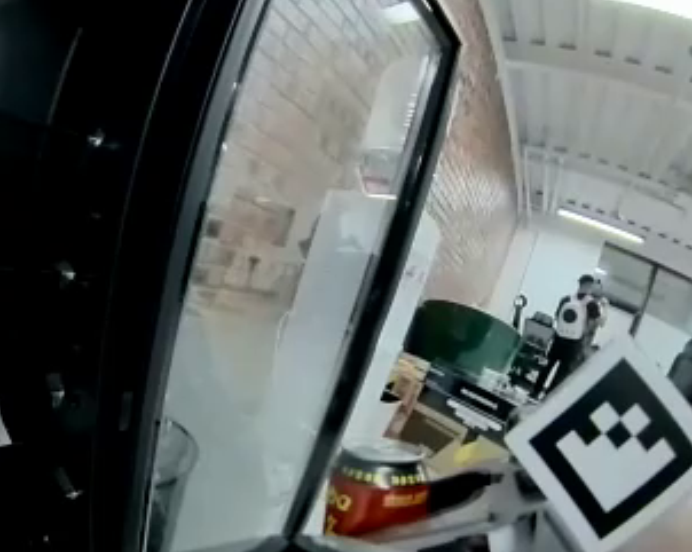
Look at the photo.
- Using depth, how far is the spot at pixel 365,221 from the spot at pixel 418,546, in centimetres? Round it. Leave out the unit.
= 43
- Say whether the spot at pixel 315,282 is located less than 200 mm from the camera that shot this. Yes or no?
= no
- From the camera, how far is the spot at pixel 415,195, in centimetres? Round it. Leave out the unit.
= 55
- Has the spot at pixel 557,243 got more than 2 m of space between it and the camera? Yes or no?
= yes
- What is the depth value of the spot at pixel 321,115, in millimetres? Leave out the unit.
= 395
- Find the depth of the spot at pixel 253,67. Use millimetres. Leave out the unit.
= 302
